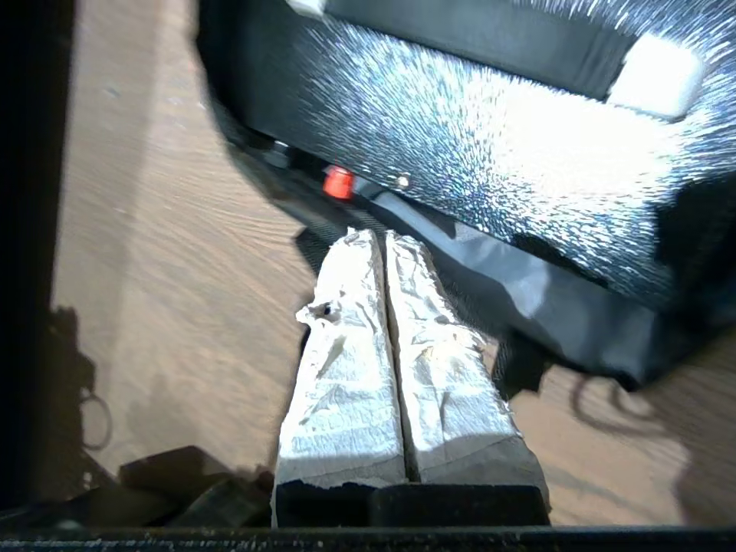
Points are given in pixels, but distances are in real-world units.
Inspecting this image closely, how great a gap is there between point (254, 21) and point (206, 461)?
505 millimetres

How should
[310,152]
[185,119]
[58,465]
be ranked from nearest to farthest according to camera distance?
[310,152]
[185,119]
[58,465]

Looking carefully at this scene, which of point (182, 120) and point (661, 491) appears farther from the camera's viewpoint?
point (182, 120)

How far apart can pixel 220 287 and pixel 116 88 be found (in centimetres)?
27.4

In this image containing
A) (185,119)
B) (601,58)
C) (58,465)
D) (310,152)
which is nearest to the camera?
(601,58)

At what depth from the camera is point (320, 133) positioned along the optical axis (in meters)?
0.281

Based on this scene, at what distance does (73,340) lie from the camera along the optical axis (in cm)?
69.0

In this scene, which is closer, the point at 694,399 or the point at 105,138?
the point at 694,399

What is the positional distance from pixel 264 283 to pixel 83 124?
13.24 inches

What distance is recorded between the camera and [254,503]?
488mm

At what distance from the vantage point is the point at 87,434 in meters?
0.705

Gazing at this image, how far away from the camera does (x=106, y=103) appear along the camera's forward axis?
22.82 inches

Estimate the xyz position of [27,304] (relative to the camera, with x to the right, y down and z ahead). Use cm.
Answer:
(-48.9, 4.1, 67.7)

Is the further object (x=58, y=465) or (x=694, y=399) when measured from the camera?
(x=58, y=465)

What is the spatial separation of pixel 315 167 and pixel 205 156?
0.273 meters

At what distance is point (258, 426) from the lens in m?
0.543

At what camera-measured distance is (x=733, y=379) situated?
12.91 inches

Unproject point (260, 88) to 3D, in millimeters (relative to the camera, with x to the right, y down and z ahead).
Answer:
(-64, -110, 288)

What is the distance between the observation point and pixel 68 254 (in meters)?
0.661

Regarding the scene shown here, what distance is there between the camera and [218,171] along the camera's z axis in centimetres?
51.4

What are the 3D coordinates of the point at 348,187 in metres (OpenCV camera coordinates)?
(-0.011, -0.051, 0.284)

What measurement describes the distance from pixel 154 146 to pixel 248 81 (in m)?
0.318
